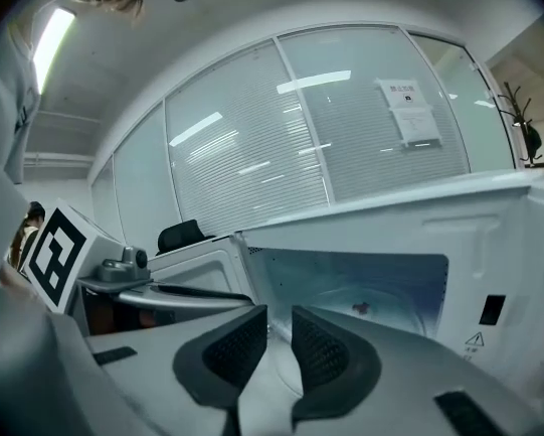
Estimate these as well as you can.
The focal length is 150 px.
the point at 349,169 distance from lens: 77.8 cm.
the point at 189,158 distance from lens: 105.2 cm.
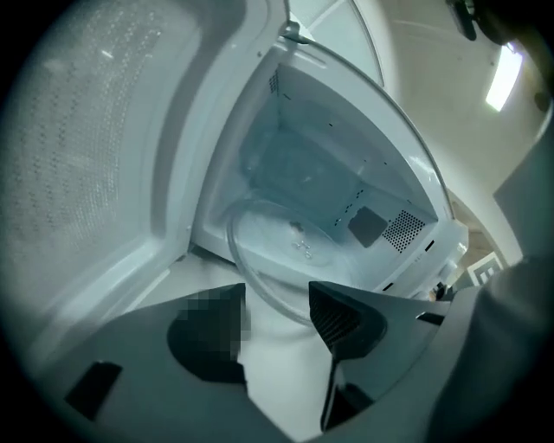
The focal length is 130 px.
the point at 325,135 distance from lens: 24.4 cm.
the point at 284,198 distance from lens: 36.8 cm.
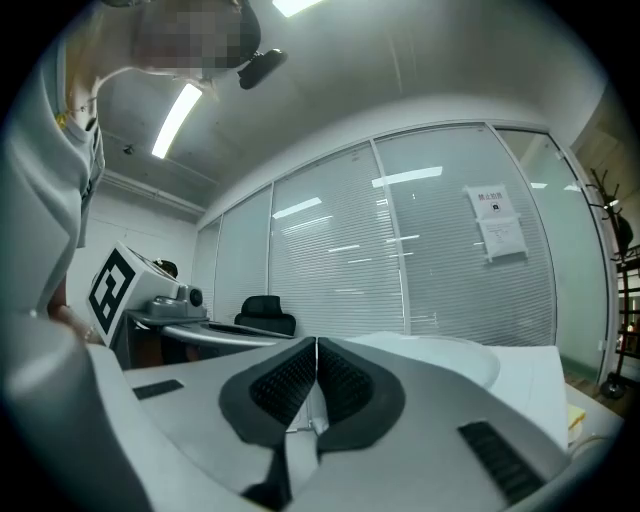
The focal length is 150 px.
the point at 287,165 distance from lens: 149.3 cm.
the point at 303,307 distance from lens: 108.8 cm.
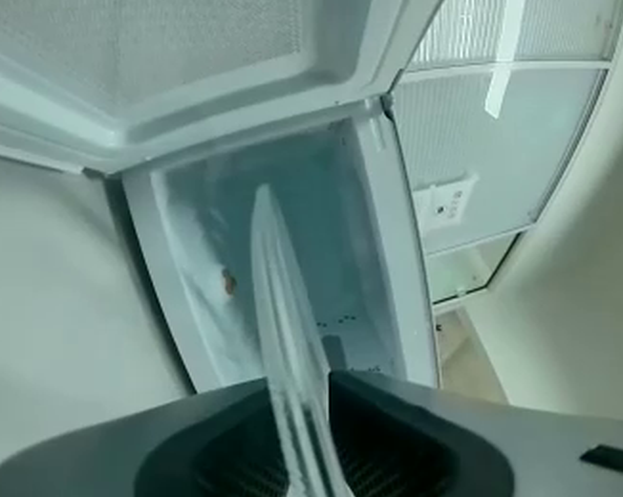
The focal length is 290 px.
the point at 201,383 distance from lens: 26.0 cm.
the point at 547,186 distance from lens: 136.5 cm.
